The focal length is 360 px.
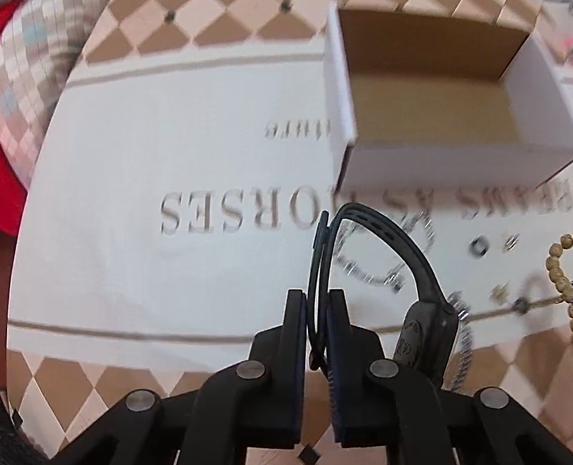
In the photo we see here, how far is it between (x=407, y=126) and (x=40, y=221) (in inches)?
12.51

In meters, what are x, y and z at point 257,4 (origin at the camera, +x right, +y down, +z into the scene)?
(-0.034, -0.233, 0.311)

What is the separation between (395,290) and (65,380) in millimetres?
255

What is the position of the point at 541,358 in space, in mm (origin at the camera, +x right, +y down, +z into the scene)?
(195, 103, 213)

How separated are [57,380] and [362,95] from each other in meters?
0.337

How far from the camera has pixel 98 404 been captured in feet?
0.698

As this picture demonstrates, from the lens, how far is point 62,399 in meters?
0.213

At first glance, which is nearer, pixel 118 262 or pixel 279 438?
pixel 279 438

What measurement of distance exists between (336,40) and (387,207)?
0.401 feet

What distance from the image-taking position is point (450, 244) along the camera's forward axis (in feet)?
0.788

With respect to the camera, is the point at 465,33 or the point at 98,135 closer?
the point at 465,33

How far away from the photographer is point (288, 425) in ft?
0.210

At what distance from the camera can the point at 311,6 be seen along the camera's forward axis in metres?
0.309

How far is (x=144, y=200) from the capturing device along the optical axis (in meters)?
0.255

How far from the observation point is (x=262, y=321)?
23.0 centimetres

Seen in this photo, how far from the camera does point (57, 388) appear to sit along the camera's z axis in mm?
215

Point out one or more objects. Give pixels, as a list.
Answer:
- chunky silver curb-link chain (465, 347)
- rubbery band (417, 277)

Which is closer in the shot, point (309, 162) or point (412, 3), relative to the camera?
point (309, 162)
